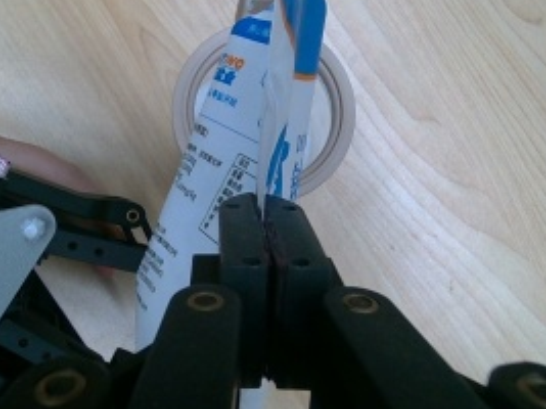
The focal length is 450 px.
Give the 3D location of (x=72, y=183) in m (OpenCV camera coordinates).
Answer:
(-0.093, -0.010, 0.197)

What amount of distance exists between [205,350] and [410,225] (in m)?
0.257

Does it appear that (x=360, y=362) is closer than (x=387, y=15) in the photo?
Yes

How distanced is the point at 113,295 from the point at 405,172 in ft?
0.663

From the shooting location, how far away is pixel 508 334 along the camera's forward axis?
0.307 meters

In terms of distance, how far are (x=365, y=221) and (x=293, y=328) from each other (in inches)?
8.59

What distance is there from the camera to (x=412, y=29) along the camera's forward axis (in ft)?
0.992

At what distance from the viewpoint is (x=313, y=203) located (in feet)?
0.948

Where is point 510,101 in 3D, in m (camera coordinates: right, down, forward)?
(0.153, -0.067, 0.311)

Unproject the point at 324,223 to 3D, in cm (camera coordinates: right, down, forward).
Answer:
(3.2, 1.3, 29.0)

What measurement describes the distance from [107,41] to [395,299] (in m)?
0.246

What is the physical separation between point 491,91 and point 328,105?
16.5 centimetres

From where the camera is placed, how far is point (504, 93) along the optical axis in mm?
311

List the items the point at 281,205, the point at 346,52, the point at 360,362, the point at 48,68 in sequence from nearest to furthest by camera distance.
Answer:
1. the point at 360,362
2. the point at 281,205
3. the point at 48,68
4. the point at 346,52

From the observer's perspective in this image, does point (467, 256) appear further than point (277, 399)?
Yes

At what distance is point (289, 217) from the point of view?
10.2cm

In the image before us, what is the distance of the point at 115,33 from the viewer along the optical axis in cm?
27.2

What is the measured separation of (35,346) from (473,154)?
0.913ft

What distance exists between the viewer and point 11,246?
0.348 feet

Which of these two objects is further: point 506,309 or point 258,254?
point 506,309

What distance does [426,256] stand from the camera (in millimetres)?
300

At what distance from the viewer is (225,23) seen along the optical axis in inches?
11.15

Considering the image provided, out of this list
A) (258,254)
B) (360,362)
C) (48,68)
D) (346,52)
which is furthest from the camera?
(346,52)
